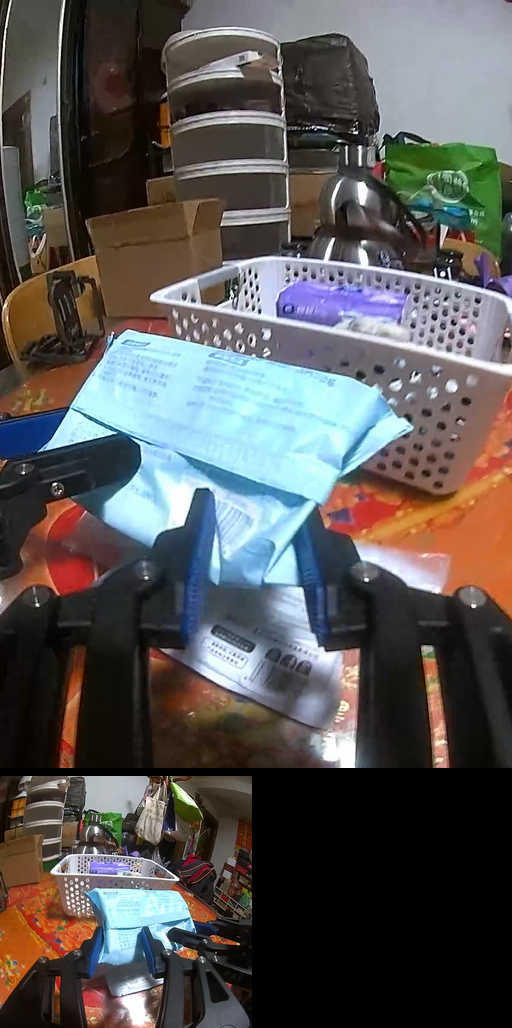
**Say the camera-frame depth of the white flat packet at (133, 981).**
approx. 160 millimetres

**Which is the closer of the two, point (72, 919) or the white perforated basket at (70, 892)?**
the white perforated basket at (70, 892)

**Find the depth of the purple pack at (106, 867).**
approx. 320 millimetres

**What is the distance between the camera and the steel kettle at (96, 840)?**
approx. 434 millimetres

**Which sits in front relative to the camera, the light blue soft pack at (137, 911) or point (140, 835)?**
the light blue soft pack at (137, 911)

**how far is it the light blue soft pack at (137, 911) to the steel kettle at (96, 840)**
approx. 424 millimetres

